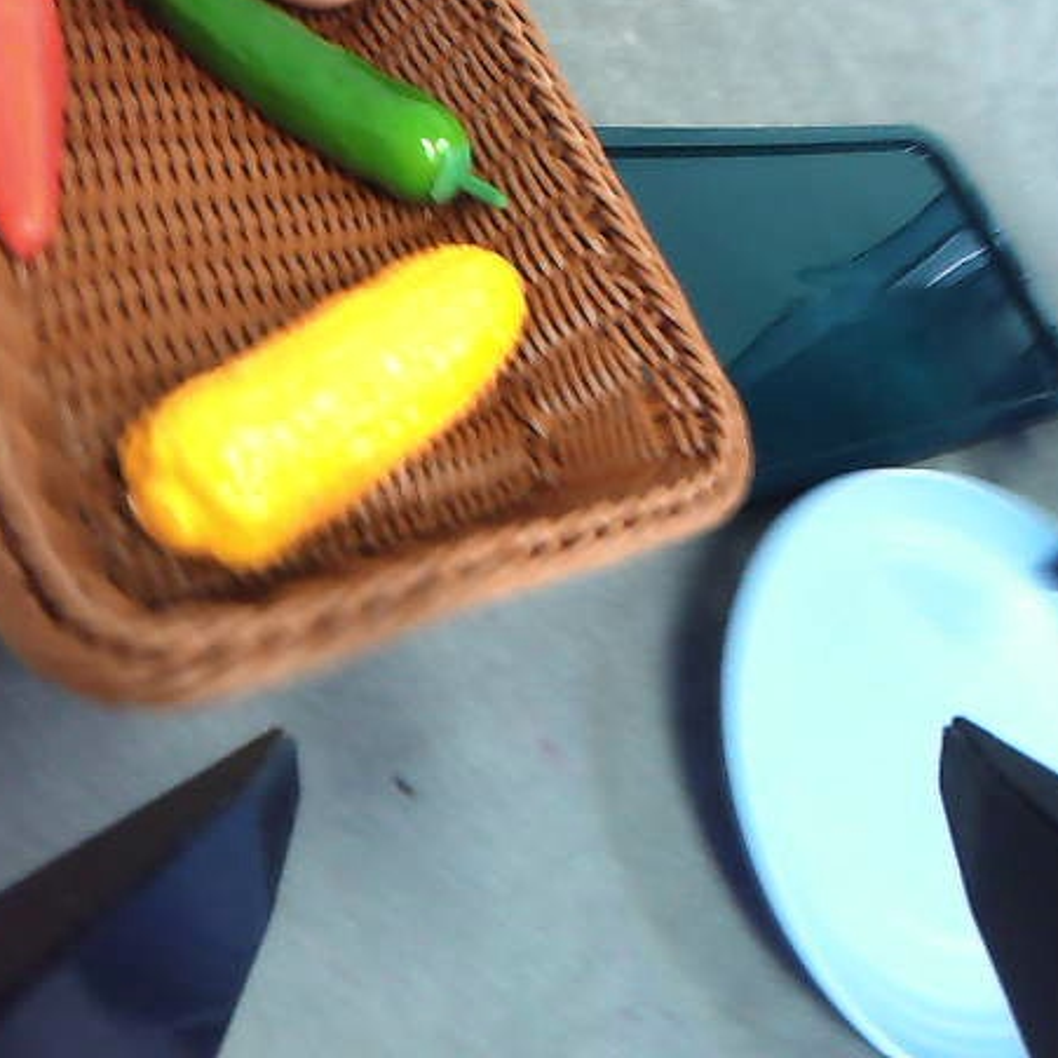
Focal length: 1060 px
1. Does a rightward nudge carry the corn toward the centre or away from the centre of the image?
toward the centre
2. In standard image coordinates, is the x value of the corn less than half the image width?
yes
3. Would cropping away the right half of the photo leave the part of the brown wicker basket at (207, 226) in it?
yes
